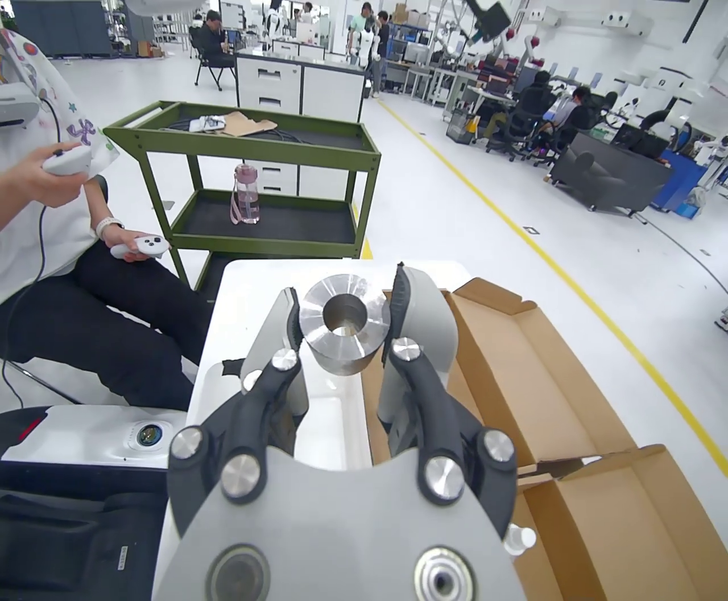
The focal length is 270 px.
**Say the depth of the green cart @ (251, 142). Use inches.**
27.4 in, roughly.

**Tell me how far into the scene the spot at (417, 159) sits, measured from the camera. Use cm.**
I'd say 304.1 cm.

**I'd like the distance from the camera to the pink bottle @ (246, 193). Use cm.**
I'd say 100.1 cm.

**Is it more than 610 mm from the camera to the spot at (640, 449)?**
No.

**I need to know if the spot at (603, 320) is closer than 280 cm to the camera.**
Yes.

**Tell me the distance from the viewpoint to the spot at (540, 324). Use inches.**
I'd estimate 22.9 in.

